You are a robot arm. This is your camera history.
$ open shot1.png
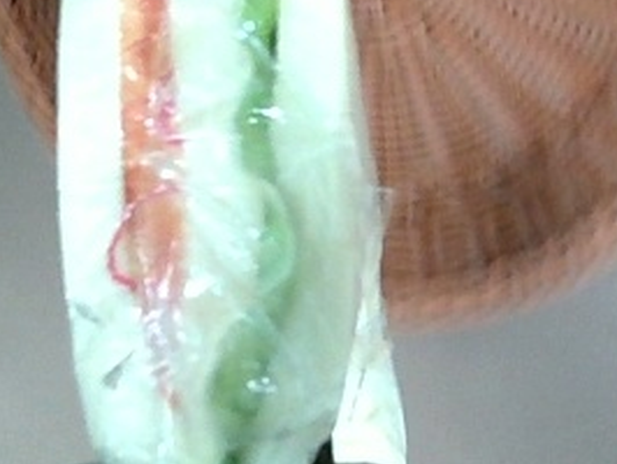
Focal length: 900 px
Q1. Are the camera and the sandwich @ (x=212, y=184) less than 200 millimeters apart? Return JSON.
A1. {"result": true}

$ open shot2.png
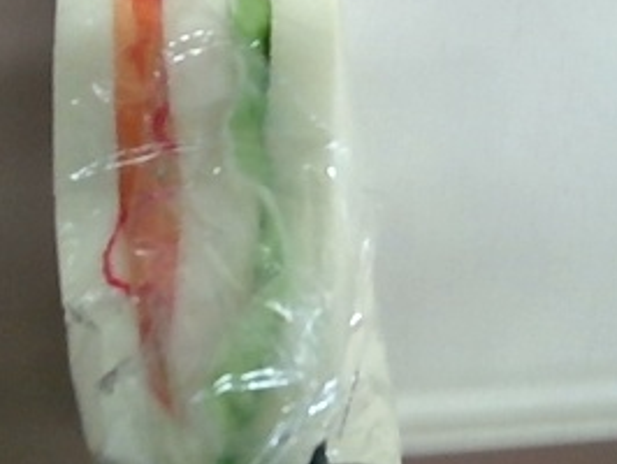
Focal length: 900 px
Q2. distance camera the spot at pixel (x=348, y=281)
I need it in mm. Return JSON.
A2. {"result_mm": 132}

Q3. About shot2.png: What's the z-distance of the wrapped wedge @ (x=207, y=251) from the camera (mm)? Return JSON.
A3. {"result_mm": 126}

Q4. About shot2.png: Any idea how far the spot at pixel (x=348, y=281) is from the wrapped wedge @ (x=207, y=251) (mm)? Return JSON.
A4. {"result_mm": 21}

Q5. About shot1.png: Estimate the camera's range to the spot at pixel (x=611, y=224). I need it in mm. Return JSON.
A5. {"result_mm": 318}

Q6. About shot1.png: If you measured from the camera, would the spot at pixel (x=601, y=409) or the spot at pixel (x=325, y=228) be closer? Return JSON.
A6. {"result": "spot at pixel (x=325, y=228)"}

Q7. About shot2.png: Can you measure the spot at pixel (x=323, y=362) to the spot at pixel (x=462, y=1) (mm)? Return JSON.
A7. {"result_mm": 164}

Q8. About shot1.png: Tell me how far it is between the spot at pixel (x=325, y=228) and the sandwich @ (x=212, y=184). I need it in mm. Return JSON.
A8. {"result_mm": 18}

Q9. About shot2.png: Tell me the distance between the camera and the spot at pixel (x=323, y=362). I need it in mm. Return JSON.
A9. {"result_mm": 127}

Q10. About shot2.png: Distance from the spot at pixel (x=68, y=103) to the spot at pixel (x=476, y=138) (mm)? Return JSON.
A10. {"result_mm": 167}

